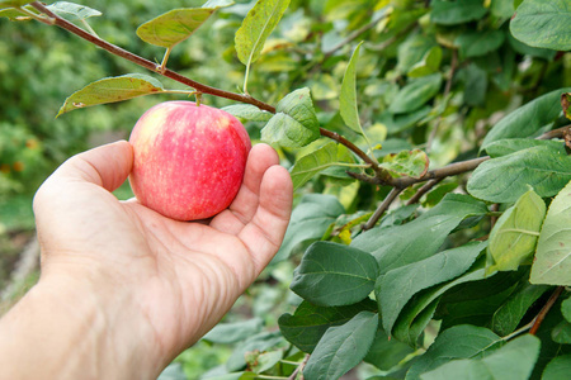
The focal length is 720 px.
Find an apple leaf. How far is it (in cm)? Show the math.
Pixel: (112, 91)
Edges: (60, 108), (160, 82)
Size in the image = √((160 − 60)² + (108 − 82)²) = 103 px
True size ≈ 5.7 cm
Depth = focal length × true size ÷ size in the image = 720 × 5.7 ÷ 103 = 39.8 cm
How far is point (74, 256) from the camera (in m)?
0.394
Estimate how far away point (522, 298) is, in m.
0.360
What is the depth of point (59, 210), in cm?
40.4
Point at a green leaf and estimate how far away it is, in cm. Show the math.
Pixel: (418, 233)
Edges: (372, 253), (482, 203)
Size in the image = √((482 − 372)² + (253 − 203)²) = 121 px
True size ≈ 6.8 cm
Depth = focal length × true size ÷ size in the image = 720 × 6.8 ÷ 121 = 40.5 cm
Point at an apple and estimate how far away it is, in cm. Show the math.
Pixel: (188, 160)
Edges: (150, 208), (225, 112)
Size in the image = √((225 − 150)² + (208 − 112)²) = 122 px
True size ≈ 7.6 cm
Depth = focal length × true size ÷ size in the image = 720 × 7.6 ÷ 122 = 44.9 cm
